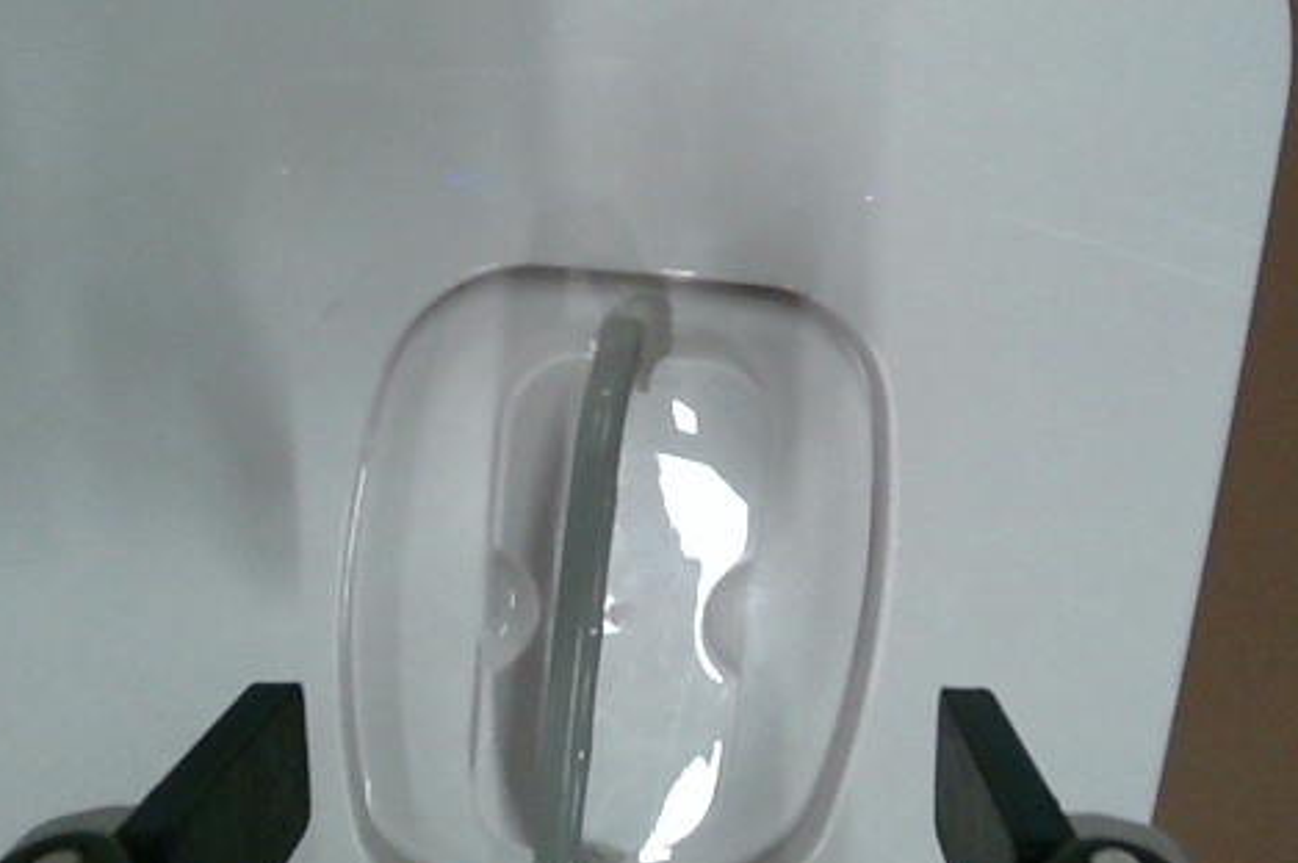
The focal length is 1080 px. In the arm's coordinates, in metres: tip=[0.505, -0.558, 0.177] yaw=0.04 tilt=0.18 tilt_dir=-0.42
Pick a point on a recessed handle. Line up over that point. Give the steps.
Recessed handle: pixel (585, 634)
Going straight down, the gripper lands at: (605, 660)
Gap right in the image ≈ -0.004 m
Gap up in the image ≈ 0.005 m
Image right, in the arm's axes = (cos(yaw), sin(yaw)) = (cos(0.04), sin(0.04)) = (0.999, 0.040)
Image up, in the arm's axes = (-sin(yaw), cos(yaw)) = (-0.040, 0.999)
Move = gap right × image right + gap up × image up = -0.004 × (0.999, 0.040) + 0.005 × (-0.040, 0.999) = (-0.004, 0.005) m
Goal = tip + move = (0.505, -0.558) + (-0.004, 0.005) = (0.501, -0.553) m
Length of the move = √((-0.004)² + 0.005²) = 0.006 m
Lined up to begin with (within 0.02 m)? 0.006 < 0.02, so yes
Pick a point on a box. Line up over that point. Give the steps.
Box: pixel (211, 219)
Going straight down, the gripper lands at: (605, 660)
Gap right in the image ≈ -0.062 m
Gap up in the image ≈ 0.081 m
Image right, in the arm's axes = (cos(yaw), sin(yaw)) = (cos(0.04), sin(0.04)) = (0.999, 0.040)
Image up, in the arm's axes = (-sin(yaw), cos(yaw)) = (-0.040, 0.999)
Move = gap right × image right + gap up × image up = -0.062 × (0.999, 0.040) + 0.081 × (-0.040, 0.999) = (-0.065, 0.078) m
Goal = tip + move = (0.505, -0.558) + (-0.065, 0.078) = (0.440, -0.480) m
Length of the move = √((-0.065)² + 0.078²) = 0.102 m
Lined up to begin with (within 0.02 m)? 0.102 ≥ 0.02, so no
